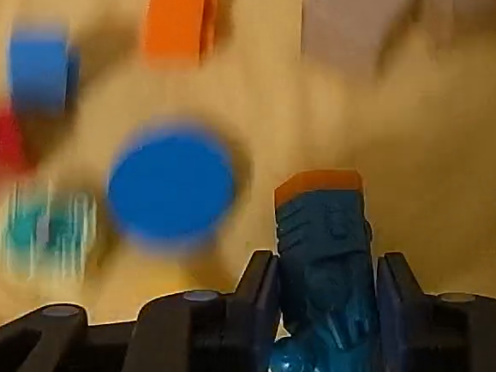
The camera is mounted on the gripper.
Q1. Which half of the photo could you skip when looking for the blue disc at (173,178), right or left? Answer in JSON.
A1. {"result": "right"}

Q2. Suppose the lens faces north horizontally: is the blue disc more to the west or east of the image centre? Answer in JSON.
A2. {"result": "west"}

